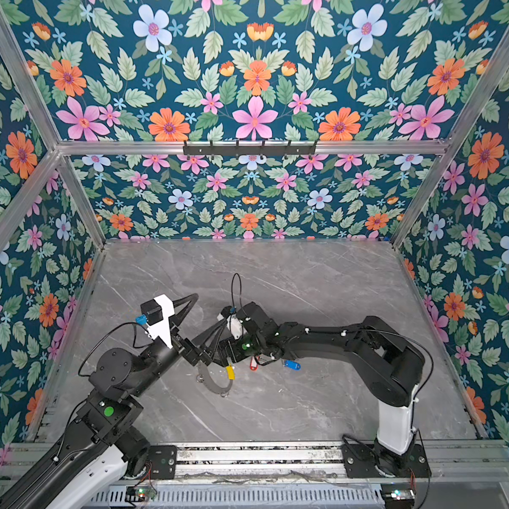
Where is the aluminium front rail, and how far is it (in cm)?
(285, 461), 76.6 cm
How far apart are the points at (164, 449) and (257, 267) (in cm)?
64.4
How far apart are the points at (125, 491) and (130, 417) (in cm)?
33.3
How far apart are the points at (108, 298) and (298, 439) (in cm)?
74.0
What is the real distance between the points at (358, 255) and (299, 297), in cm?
32.2
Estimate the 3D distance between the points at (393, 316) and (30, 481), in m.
1.010
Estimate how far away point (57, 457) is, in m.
0.472
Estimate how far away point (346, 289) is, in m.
1.096
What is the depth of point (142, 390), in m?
0.550
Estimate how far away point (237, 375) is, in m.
0.895
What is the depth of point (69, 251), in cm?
107.5
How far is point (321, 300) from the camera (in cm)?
104.9
